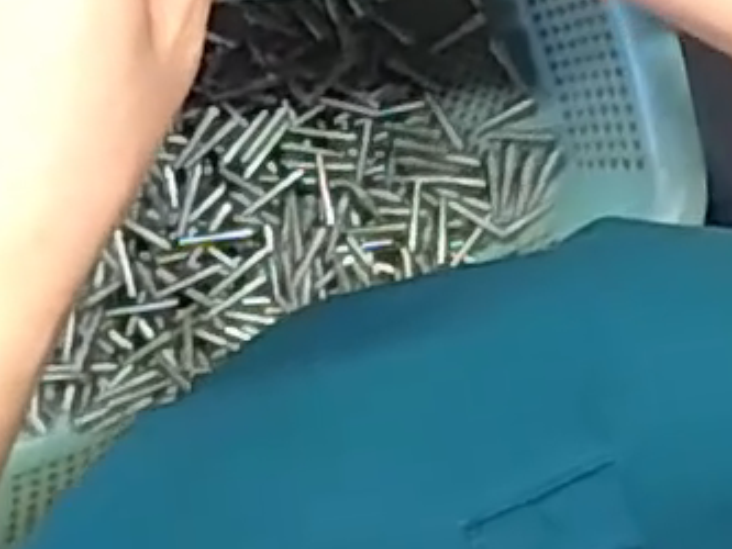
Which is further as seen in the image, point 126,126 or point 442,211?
point 442,211

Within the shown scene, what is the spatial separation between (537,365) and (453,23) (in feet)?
0.873

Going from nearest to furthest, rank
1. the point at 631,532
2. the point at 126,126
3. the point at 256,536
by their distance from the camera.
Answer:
the point at 631,532, the point at 256,536, the point at 126,126

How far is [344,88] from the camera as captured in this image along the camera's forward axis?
462 mm

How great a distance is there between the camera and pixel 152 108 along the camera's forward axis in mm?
291

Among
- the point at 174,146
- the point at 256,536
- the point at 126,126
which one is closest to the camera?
the point at 256,536

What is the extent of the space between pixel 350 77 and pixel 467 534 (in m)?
0.271

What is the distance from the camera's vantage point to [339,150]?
0.460 meters

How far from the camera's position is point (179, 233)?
0.454m

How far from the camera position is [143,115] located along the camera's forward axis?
28.9 cm

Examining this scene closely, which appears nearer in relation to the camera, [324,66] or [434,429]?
[434,429]

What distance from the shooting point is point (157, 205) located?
1.488 ft

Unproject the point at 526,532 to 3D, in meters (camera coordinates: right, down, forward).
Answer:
(0.025, 0.040, 0.211)

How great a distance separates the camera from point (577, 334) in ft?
0.757

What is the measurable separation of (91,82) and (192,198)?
17.6 cm

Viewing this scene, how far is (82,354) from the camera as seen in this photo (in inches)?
18.35

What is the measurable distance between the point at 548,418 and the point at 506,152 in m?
0.270

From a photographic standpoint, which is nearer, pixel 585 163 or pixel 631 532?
pixel 631 532

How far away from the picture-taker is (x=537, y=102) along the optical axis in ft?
1.584

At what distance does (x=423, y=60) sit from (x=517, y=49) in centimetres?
3.5

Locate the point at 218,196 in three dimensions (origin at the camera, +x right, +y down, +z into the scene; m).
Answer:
(-0.050, -0.027, 0.453)

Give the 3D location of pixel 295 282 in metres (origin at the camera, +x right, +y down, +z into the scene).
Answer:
(-0.024, 0.002, 0.459)
